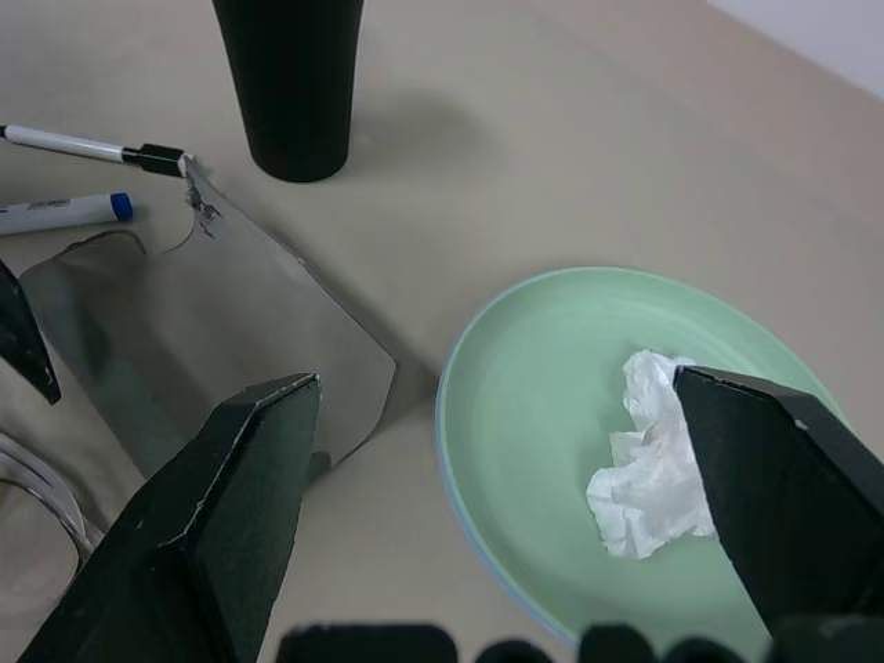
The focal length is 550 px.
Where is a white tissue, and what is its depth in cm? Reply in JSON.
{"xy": [645, 500], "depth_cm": 22.8}
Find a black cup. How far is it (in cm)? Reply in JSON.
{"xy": [290, 47], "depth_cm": 25.2}
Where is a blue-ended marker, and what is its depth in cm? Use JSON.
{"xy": [47, 214], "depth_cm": 27.3}
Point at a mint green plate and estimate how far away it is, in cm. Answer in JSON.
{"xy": [529, 401], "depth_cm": 25.5}
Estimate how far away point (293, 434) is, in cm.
9.0
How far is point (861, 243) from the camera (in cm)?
38.0
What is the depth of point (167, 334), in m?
0.24
